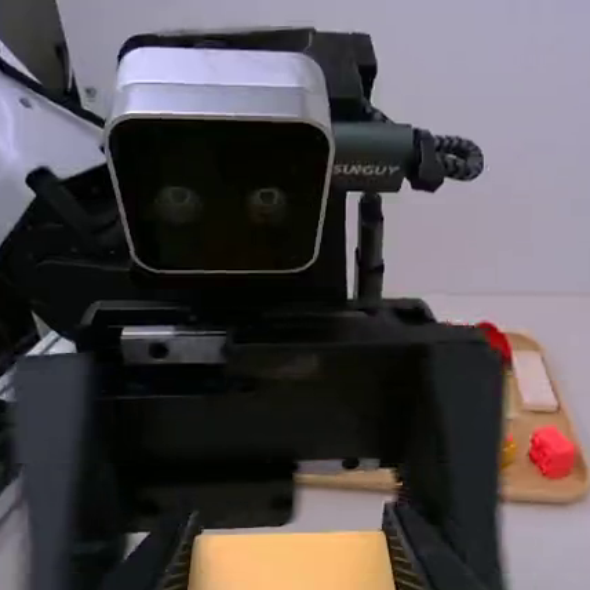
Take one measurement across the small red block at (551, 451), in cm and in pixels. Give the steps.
Real span ≈ 3.4 cm
Opposite edges: (538, 465), (565, 438)
Apparent span = √((565 - 538)² + (465 - 438)²) = 38 px
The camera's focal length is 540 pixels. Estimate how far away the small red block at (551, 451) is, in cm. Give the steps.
Distance from the camera = focal length · real span / apparent span = 540 · 3.4 / 38 = 48.3 cm
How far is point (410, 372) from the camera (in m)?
0.142
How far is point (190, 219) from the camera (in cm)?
11.6
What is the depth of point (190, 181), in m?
0.108
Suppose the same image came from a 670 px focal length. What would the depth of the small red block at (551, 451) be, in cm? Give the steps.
Distance from the camera = focal length · real span / apparent span = 670 · 3.4 / 38 = 59.9 cm
